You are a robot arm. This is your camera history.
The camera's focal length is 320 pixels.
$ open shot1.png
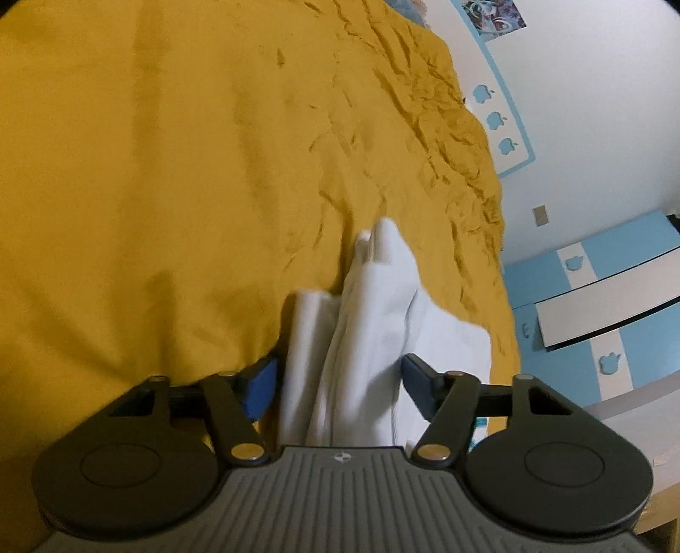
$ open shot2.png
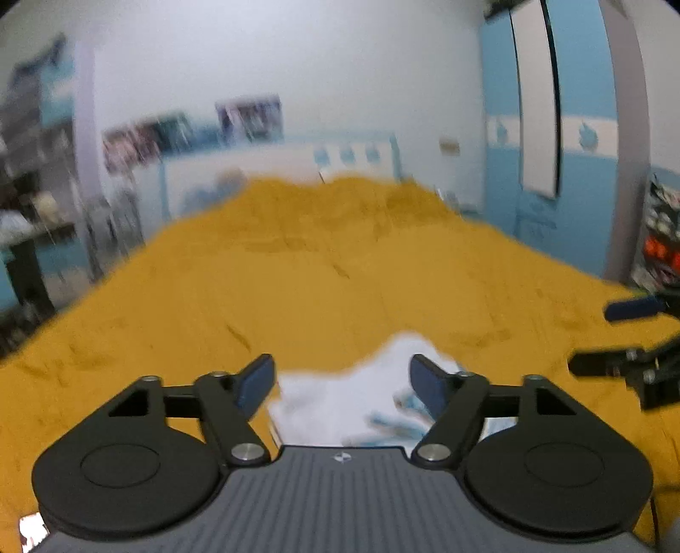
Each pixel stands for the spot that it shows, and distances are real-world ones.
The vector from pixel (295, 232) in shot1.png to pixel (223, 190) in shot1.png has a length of 4.9 cm.
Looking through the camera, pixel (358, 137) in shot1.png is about 30.6 cm away.
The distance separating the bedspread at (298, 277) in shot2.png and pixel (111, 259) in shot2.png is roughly 138.9 cm.
